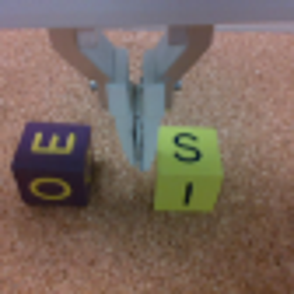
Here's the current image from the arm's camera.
The yellow block has a width of 3 cm.
